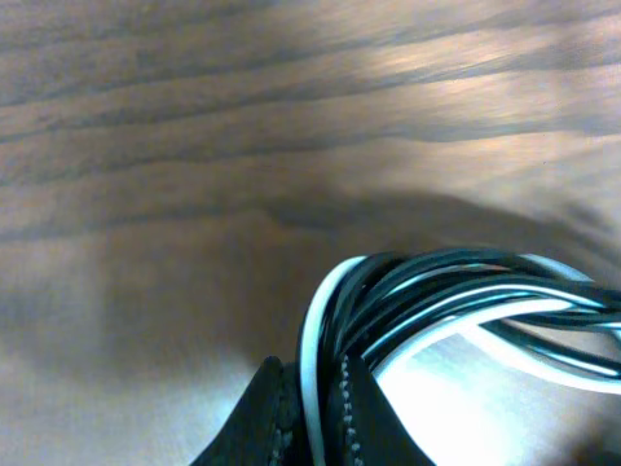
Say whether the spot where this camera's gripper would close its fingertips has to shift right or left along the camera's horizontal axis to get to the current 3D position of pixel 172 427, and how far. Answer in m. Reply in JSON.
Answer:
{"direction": "left", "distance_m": 0.038}

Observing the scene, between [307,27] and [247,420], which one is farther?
[307,27]

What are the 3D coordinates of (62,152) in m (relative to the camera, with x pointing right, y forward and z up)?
(-0.064, 0.109, 0.021)

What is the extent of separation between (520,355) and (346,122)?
0.270 feet

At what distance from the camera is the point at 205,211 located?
11.3 cm

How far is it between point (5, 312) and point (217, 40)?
0.297 ft

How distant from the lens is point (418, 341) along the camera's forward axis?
0.340ft

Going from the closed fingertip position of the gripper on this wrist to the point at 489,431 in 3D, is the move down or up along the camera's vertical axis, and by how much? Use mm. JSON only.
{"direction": "down", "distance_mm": 25}

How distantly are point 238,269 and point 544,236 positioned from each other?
3.51 inches

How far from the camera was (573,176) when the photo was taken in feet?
0.40

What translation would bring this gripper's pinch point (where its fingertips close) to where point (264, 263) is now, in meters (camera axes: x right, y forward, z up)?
(-0.013, 0.020, 0.026)

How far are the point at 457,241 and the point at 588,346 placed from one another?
0.167 feet

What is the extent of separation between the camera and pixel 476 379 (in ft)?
0.40

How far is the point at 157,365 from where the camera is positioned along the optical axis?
0.374 ft

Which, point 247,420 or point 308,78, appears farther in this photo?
point 308,78

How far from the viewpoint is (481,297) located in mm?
106

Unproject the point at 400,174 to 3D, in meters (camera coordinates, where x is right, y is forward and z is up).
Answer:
(0.025, 0.117, 0.016)

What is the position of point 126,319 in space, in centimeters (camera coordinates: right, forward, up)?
(-4.9, 11.3, -2.3)

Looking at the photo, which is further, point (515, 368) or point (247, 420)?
point (515, 368)

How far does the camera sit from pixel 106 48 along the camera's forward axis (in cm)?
10.9

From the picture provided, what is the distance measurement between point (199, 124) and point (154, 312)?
52 millimetres

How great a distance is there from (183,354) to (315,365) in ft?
0.14

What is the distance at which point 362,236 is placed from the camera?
11.7 centimetres

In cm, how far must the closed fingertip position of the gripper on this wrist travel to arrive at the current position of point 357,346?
1.4

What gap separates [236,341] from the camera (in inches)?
4.55
